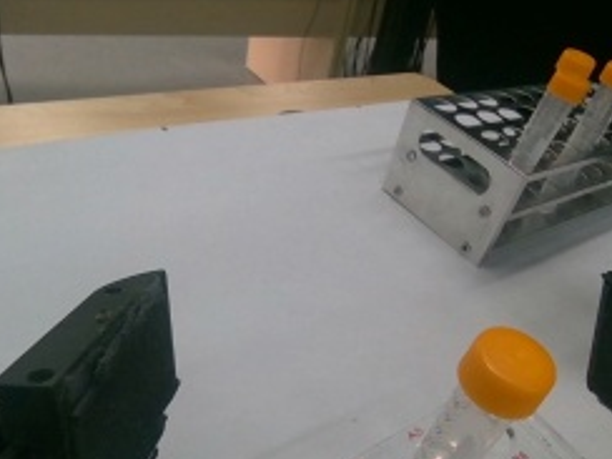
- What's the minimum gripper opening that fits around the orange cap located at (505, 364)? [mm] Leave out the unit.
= 20
